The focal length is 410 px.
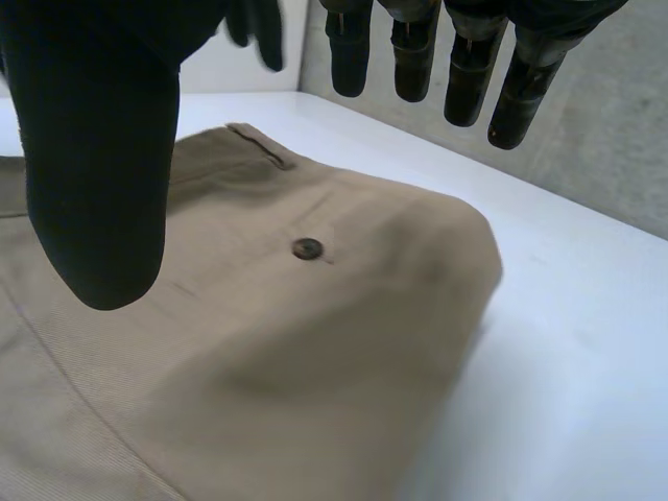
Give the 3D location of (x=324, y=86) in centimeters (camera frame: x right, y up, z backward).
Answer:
(-1.4, 35.9, -91.4)

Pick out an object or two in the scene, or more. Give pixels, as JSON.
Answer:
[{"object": "shorts", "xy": [260, 355]}]

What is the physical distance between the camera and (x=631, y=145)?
21.92 inches

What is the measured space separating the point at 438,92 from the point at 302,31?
335 mm

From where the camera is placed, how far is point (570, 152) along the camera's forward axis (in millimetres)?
616

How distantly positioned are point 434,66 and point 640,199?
397mm

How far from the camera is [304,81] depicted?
0.928m

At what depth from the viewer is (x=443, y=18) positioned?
0.705 meters

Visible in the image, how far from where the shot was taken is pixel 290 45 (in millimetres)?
869

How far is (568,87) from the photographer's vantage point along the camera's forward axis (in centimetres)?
59.5

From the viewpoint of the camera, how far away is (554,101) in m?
0.612

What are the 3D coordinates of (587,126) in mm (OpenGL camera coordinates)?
(372, 174, -590)

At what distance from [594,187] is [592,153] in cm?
4.9

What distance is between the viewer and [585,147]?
0.599m
